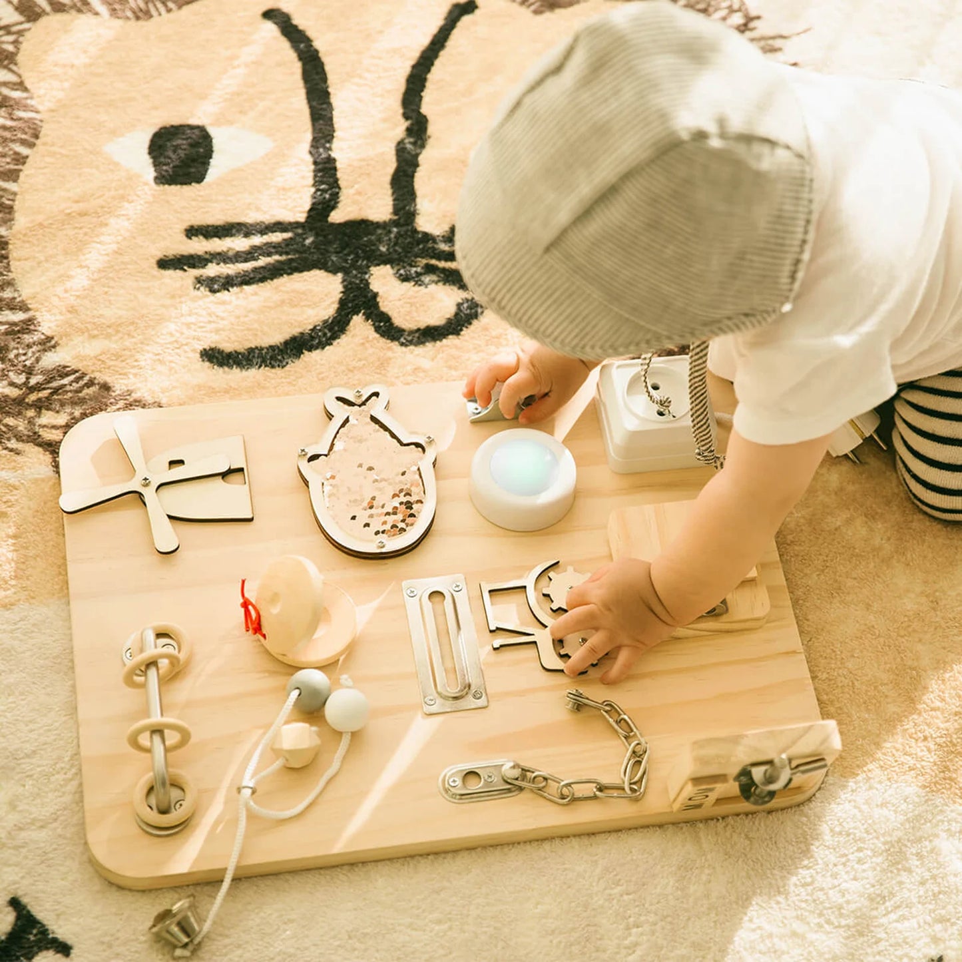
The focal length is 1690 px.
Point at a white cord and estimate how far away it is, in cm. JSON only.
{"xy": [259, 811], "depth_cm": 104.9}
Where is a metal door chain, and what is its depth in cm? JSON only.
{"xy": [549, 783], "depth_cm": 108.4}
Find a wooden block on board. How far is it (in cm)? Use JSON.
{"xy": [741, 751], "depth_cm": 102.5}
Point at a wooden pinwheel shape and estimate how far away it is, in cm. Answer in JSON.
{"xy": [146, 484], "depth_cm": 116.3}
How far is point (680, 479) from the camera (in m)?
1.216
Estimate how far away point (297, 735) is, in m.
1.056
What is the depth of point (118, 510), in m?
1.163
